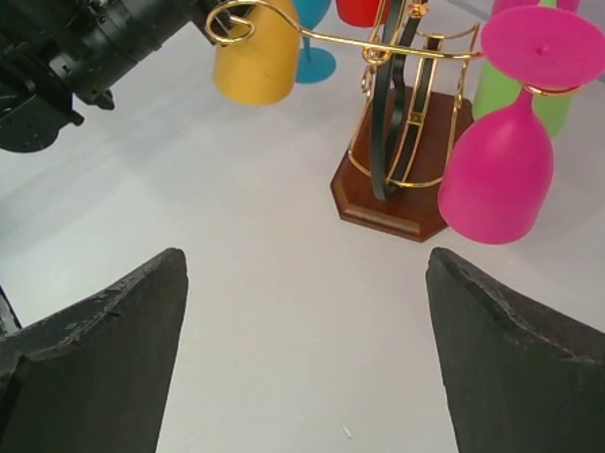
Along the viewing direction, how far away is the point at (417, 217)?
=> 54.1 cm
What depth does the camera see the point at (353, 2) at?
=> 54.8 cm
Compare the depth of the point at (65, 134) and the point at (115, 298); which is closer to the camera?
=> the point at (115, 298)
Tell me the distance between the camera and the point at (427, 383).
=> 46.2 cm
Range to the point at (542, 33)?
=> 31.0 cm
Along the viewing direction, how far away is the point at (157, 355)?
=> 12.1 cm
